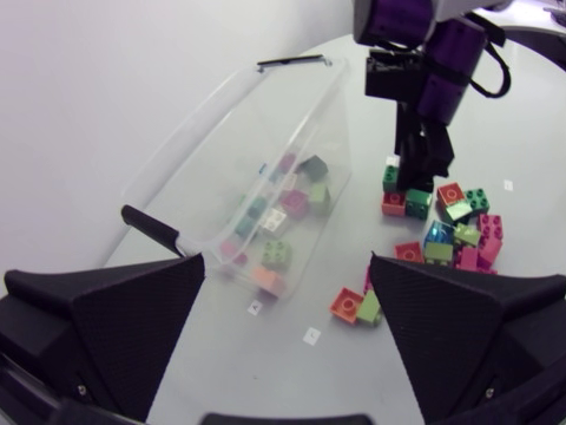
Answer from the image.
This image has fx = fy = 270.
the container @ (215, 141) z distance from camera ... 36 centimetres
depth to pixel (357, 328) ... 27 centimetres
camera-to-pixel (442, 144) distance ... 20 centimetres
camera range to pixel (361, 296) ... 27 centimetres
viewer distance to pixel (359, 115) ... 49 centimetres
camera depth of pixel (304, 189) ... 27 centimetres
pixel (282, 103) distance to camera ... 38 centimetres
